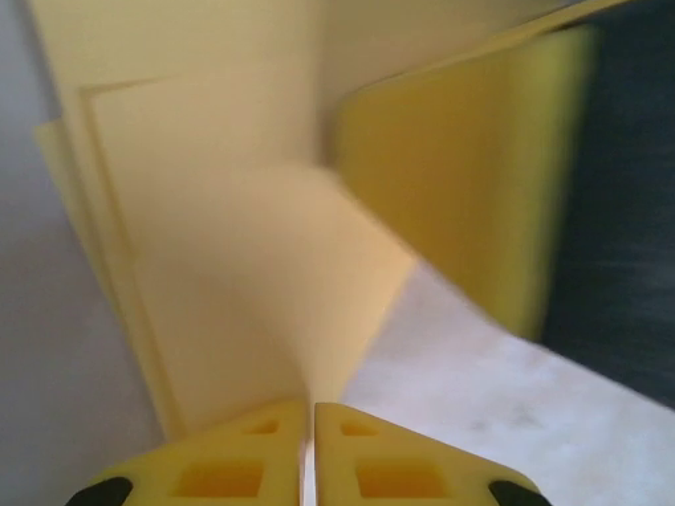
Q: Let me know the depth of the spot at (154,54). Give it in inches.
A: It's roughly 2.8 inches from the lens.
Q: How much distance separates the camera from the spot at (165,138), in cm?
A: 7.4 centimeters or so.
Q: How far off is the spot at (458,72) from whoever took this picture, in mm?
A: 60 millimeters from the camera.
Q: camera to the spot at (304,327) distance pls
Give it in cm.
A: 9.4 centimeters, roughly.
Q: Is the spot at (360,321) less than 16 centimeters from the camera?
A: yes
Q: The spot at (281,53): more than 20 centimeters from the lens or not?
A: no
